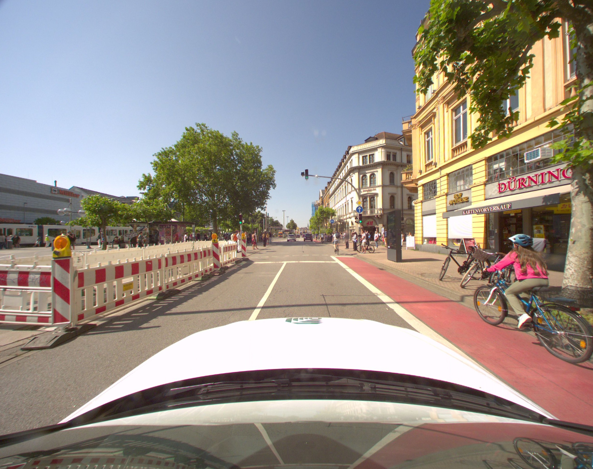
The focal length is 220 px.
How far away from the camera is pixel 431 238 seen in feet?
54.5

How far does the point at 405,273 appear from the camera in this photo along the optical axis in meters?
8.04

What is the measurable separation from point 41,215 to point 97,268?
268 ft

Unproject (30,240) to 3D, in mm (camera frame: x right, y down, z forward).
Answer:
(-40506, 1006, 33240)

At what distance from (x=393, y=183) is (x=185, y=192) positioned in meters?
31.7

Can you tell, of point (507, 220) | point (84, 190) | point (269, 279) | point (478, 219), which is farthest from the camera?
point (84, 190)

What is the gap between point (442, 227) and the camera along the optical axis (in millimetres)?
14447

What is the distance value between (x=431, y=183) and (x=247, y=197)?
26.7 m

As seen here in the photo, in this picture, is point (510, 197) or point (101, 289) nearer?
point (101, 289)

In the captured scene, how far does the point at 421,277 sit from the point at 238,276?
20.4 feet

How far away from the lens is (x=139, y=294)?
507 cm

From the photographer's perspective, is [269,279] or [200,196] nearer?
[269,279]

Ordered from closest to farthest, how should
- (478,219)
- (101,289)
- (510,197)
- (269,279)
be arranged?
(101,289), (269,279), (510,197), (478,219)

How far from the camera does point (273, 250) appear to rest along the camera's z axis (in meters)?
20.1

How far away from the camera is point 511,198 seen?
29.0 feet

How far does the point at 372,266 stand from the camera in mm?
10307

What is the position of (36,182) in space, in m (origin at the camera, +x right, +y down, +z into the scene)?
(-75.39, -14.21, 63.37)

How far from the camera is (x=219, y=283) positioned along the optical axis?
7.11 meters

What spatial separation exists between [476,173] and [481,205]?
3.53 meters

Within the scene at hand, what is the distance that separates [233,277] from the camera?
796cm

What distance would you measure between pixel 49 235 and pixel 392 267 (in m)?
50.2

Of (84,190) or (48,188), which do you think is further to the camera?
(84,190)

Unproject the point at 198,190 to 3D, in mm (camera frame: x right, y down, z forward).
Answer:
(-17982, -7375, 38842)
